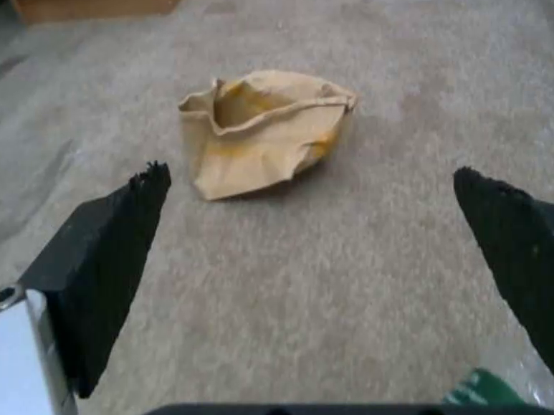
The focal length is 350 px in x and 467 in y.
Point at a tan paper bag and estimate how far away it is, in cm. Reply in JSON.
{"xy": [260, 127], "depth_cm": 36.4}
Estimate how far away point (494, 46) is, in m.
0.46
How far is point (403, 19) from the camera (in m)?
0.56
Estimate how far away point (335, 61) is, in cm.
51.7
